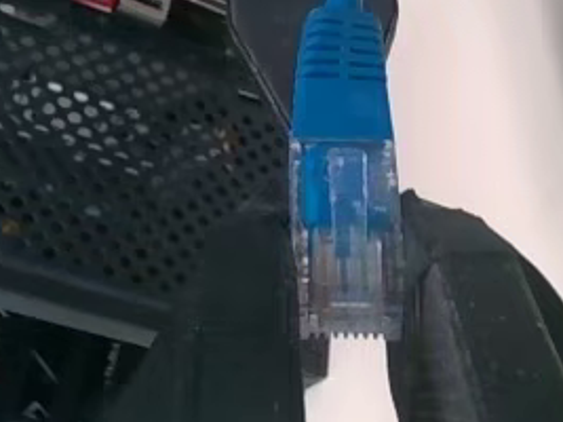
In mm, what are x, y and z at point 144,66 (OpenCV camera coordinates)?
(-55, -59, 333)

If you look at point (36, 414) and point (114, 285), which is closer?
point (114, 285)

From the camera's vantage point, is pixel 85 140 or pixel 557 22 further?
pixel 85 140

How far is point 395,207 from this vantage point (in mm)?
85

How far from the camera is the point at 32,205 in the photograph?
0.288 meters

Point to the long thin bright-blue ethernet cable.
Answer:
[344,195]

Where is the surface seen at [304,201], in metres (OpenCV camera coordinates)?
(0.002, -0.001, 0.085)

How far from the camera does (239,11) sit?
0.122 metres

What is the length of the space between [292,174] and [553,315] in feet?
0.094

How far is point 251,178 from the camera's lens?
33.0cm

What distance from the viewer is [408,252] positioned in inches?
3.29

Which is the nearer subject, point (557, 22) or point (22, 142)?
point (557, 22)

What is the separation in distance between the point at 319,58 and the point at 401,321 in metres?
0.029

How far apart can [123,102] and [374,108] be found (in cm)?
24.7

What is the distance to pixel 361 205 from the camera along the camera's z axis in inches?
3.31

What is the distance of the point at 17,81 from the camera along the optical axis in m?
0.307

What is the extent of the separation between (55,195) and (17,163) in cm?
1.8

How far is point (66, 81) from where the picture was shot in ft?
1.034
